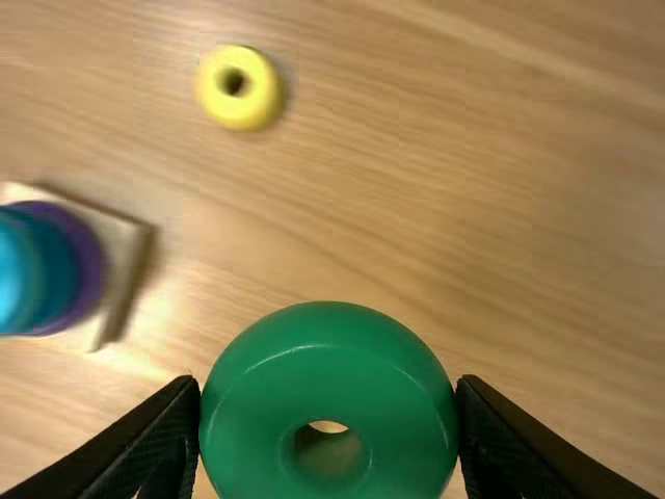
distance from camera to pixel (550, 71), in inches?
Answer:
9.9
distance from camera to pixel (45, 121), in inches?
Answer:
10.1
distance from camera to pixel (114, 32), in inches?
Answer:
10.0
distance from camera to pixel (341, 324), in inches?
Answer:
3.2
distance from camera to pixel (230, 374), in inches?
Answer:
3.3
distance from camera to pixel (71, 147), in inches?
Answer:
10.2
